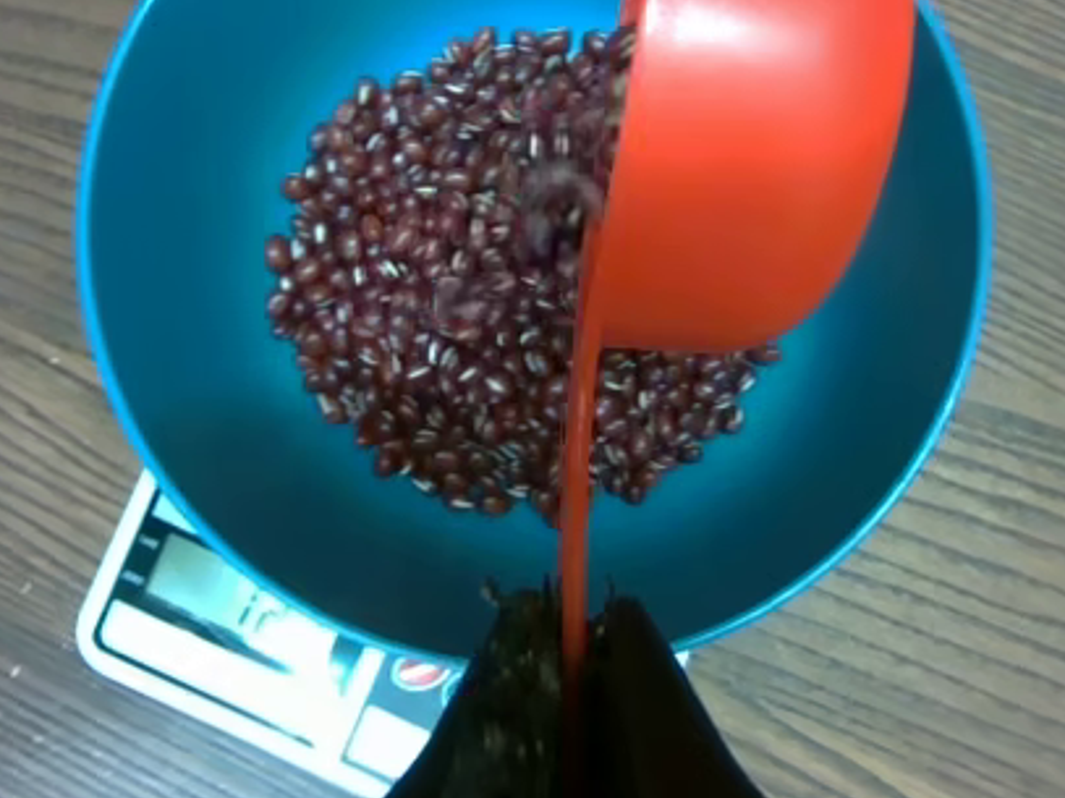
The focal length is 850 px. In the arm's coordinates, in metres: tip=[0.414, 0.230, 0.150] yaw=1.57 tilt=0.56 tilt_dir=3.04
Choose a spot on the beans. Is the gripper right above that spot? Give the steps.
Beans: pixel (433, 307)
Going straight down, the gripper lands at: (570, 537)
Error right in the picture: about -0.032 m
Error up in the picture: about 0.052 m
Picture right, in the arm's axes = (cos(yaw), sin(yaw)) = (cos(1.57), sin(1.57)) = (0.001, 1.000)
Picture up, in the arm's axes = (-sin(yaw), cos(yaw)) = (-1.000, 0.001)
Move = error right * picture right + error up * picture up = -0.032 * (0.001, 1.000) + 0.052 * (-1.000, 0.001) = (-0.052, -0.032) m
New position = tip + move = (0.414, 0.230) + (-0.052, -0.032) = (0.362, 0.198) m
Distance to move = sqrt((-0.052)^2 + (-0.032)^2) = 0.061 m
Lined up (within 0.02 m)? 0.061 >= 0.02, so no
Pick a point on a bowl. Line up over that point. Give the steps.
Bowl: pixel (184, 147)
Going straight down, the gripper lands at: (570, 537)
Error right in the picture: about -0.081 m
Error up in the picture: about 0.081 m
Picture right, in the arm's axes = (cos(yaw), sin(yaw)) = (cos(1.57), sin(1.57)) = (0.001, 1.000)
Picture up, in the arm's axes = (-sin(yaw), cos(yaw)) = (-1.000, 0.001)
Move = error right * picture right + error up * picture up = -0.081 * (0.001, 1.000) + 0.081 * (-1.000, 0.001) = (-0.081, -0.081) m
New position = tip + move = (0.414, 0.230) + (-0.081, -0.081) = (0.333, 0.149) m
Distance to move = sqrt((-0.081)^2 + (-0.081)^2) = 0.115 m
Lined up already (within 0.02 m)? 0.115 >= 0.02, so no
